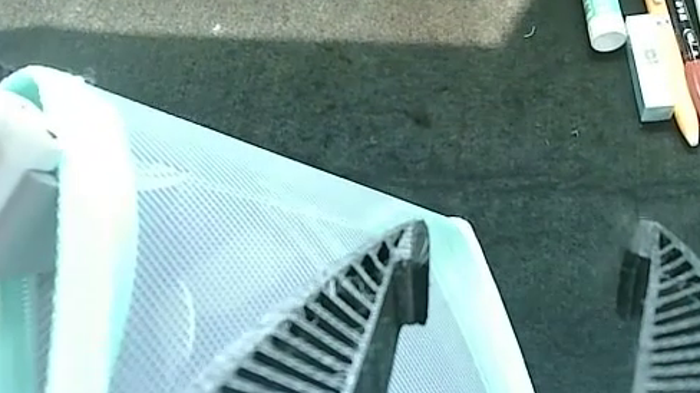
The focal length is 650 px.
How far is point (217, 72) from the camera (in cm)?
40.2
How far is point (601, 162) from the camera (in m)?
0.340
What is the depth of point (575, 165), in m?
0.342
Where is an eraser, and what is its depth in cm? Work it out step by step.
Pixel: (649, 69)
Edges: (630, 69), (666, 66)
Apparent size = √((666 − 630)² + (69 − 66)²) = 36 px
Real size ≈ 1.9 cm
Distance from the camera = focal length × real size ÷ apparent size = 650 × 1.9 ÷ 36 = 34.3 cm
